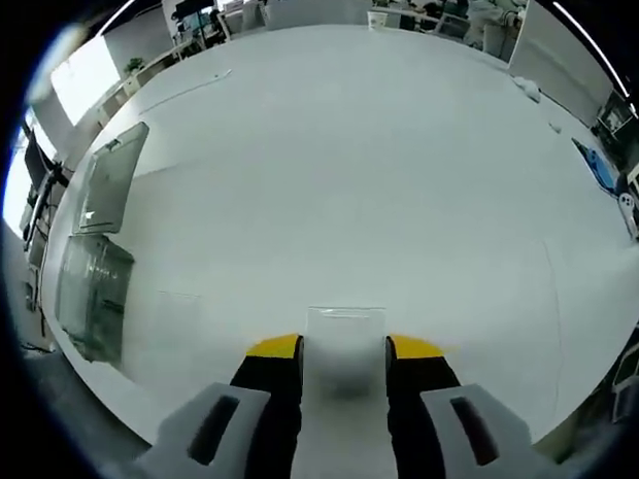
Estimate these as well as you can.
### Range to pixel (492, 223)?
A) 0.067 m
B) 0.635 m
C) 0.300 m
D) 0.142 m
D)

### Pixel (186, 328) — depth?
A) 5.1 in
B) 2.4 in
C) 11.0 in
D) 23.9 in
A)

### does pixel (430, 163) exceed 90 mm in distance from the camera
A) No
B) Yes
B)

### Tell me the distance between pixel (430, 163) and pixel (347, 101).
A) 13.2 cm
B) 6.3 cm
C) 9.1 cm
A)

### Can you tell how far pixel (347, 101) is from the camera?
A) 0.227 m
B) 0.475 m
A)

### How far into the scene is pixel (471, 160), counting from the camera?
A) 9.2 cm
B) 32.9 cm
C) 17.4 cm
C)

